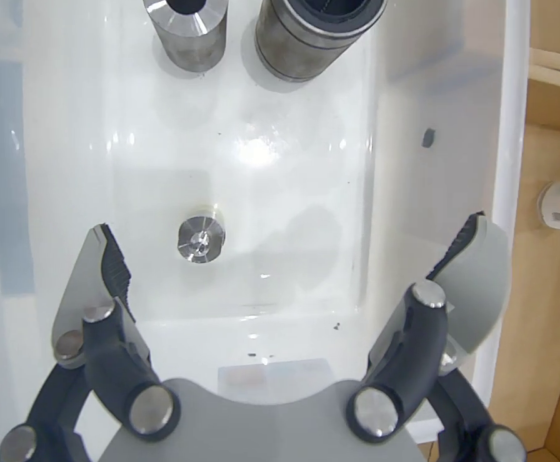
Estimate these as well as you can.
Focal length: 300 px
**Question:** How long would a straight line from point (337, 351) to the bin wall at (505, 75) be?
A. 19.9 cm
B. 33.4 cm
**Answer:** A

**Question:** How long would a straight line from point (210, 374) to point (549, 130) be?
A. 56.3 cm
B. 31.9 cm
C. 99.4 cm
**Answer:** B

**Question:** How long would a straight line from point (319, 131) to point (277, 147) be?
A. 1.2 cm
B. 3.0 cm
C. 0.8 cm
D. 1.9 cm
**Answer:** B

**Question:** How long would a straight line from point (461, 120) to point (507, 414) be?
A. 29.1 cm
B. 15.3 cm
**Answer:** A

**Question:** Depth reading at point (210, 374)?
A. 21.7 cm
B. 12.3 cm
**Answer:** A

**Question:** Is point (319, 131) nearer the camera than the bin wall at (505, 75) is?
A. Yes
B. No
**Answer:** B

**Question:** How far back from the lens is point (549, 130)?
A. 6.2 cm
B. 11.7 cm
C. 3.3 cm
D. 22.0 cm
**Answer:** D

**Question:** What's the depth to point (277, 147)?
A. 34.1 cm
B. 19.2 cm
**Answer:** B

